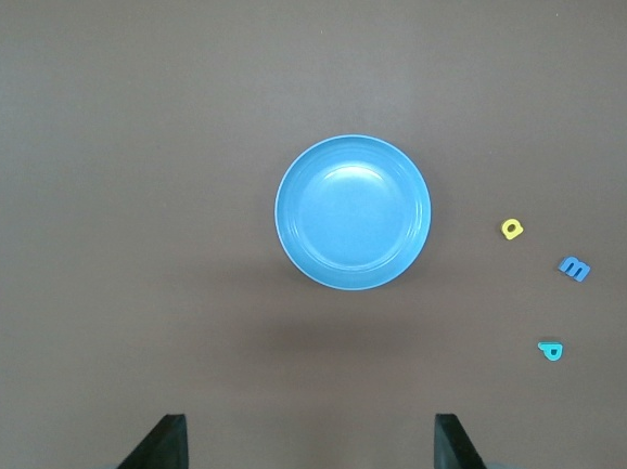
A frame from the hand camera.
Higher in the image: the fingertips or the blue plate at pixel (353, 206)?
the blue plate at pixel (353, 206)
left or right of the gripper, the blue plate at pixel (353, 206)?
right
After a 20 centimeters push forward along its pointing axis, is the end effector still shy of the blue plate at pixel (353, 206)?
yes
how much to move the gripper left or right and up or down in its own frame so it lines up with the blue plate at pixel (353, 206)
2.9 centimeters to the right, 10.4 centimeters up
